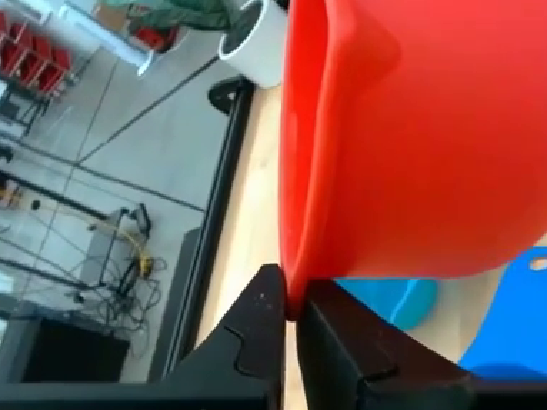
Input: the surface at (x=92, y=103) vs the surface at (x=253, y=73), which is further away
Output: I think the surface at (x=92, y=103).
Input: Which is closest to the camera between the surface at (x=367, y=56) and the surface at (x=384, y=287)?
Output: The closer one is the surface at (x=367, y=56).
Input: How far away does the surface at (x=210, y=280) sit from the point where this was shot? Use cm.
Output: I'd say 53.9 cm.
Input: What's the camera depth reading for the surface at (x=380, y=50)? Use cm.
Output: Roughly 6.2 cm from the viewpoint.
